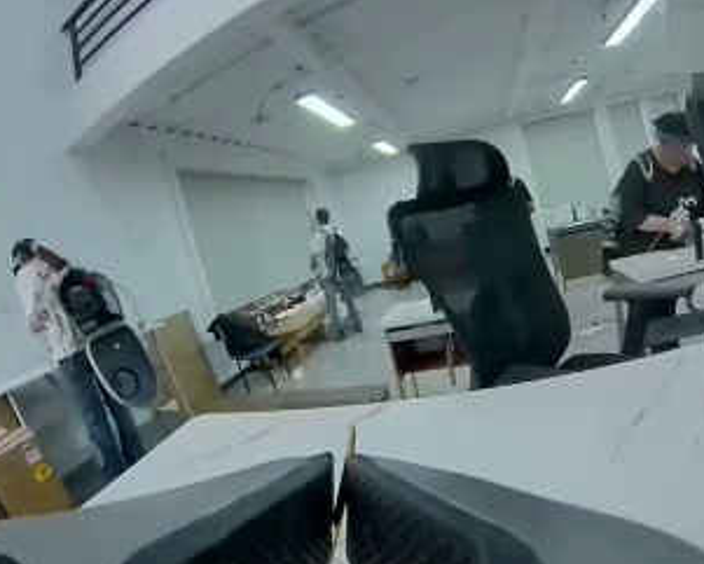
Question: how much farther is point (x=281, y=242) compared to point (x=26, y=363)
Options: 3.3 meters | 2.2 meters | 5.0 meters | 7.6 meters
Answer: 3.3 meters

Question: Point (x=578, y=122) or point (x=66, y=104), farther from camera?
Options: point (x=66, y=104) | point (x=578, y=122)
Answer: point (x=578, y=122)

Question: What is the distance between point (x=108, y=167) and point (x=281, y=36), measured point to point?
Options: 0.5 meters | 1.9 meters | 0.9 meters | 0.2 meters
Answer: 1.9 meters

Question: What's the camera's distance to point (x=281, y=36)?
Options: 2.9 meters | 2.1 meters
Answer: 2.1 meters

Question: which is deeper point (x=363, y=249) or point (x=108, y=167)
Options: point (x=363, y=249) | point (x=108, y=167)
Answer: point (x=363, y=249)

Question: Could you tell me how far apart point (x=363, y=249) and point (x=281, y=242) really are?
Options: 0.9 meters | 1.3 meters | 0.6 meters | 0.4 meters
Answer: 1.3 meters

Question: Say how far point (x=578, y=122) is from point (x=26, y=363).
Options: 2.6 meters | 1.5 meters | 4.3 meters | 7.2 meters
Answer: 7.2 meters

